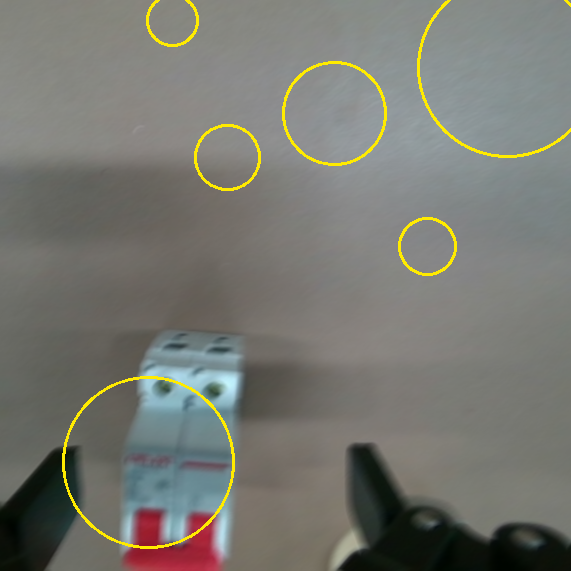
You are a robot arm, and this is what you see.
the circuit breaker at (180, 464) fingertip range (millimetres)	19
